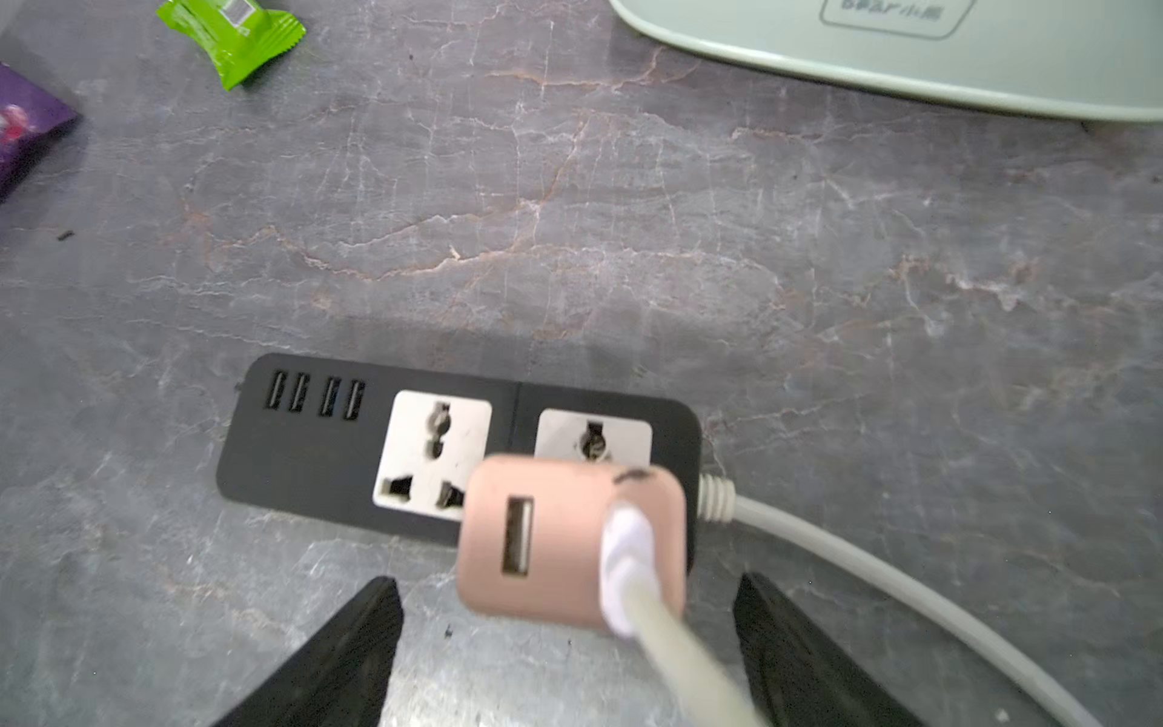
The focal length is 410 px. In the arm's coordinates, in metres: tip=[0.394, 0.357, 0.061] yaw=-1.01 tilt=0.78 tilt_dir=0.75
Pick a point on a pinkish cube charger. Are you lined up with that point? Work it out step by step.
Pinkish cube charger: pixel (569, 541)
Going straight down, the gripper lands at: (573, 593)
Gap right in the image ~ 0.005 m
Gap up in the image ~ 0.014 m
Image right, in the arm's axes = (cos(yaw), sin(yaw)) = (cos(-1.01), sin(-1.01)) = (0.532, -0.847)
Image up, in the arm's axes = (-sin(yaw), cos(yaw)) = (0.847, 0.532)
Move = gap right * image right + gap up * image up = 0.005 * (0.532, -0.847) + 0.014 * (0.847, 0.532) = (0.015, 0.003) m
New position = tip + move = (0.394, 0.357) + (0.015, 0.003) = (0.409, 0.360) m
Length of the move = sqrt(0.015**2 + 0.003**2) = 0.015 m
Lined up (within 0.02 m)? 0.015 < 0.02, so yes
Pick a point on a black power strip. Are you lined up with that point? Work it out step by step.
Black power strip: pixel (315, 452)
Going straight down, the gripper lands at: (573, 593)
Gap right in the image ~ -0.089 m
Gap up in the image ~ 0.033 m
Image right, in the arm's axes = (cos(yaw), sin(yaw)) = (cos(-1.01), sin(-1.01)) = (0.532, -0.847)
Image up, in the arm's axes = (-sin(yaw), cos(yaw)) = (0.847, 0.532)
Move = gap right * image right + gap up * image up = -0.089 * (0.532, -0.847) + 0.033 * (0.847, 0.532) = (-0.019, 0.093) m
New position = tip + move = (0.394, 0.357) + (-0.019, 0.093) = (0.375, 0.450) m
Length of the move = sqrt((-0.019)**2 + 0.093**2) = 0.095 m
Lined up (within 0.02 m)? 0.095 >= 0.02, so no
